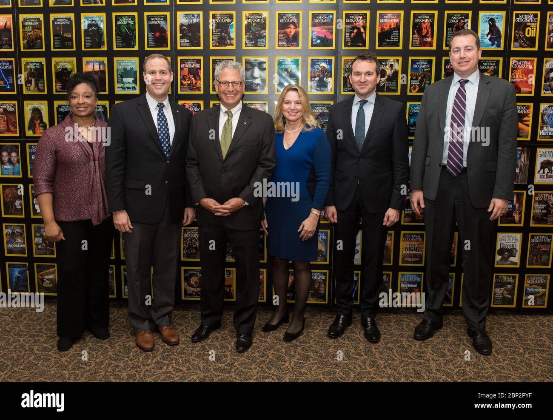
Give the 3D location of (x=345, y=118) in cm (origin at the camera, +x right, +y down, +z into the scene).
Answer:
(52, -68, 322)

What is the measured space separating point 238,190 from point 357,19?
1.84 m

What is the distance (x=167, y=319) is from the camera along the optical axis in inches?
129

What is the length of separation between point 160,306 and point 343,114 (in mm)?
2010

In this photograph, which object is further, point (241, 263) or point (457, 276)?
point (457, 276)

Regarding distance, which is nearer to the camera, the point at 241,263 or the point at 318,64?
the point at 241,263

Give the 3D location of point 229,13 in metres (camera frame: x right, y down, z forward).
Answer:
(-0.40, -1.67, 3.65)

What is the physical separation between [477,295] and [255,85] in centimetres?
245

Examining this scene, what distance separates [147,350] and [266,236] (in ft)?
4.37

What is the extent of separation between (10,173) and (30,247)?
0.70 m

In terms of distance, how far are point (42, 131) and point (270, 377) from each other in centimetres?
294

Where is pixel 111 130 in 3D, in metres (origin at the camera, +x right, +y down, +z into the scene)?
(-1.13, -0.54, 2.96)

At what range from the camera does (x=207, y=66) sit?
372 cm

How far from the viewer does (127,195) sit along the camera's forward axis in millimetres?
3004

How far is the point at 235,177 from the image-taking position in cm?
295

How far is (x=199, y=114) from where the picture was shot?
10.0 feet

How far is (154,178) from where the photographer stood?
3.00 meters

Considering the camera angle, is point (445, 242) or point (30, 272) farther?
point (30, 272)

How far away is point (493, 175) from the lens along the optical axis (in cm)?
305

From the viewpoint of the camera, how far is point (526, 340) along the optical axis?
10.9 ft
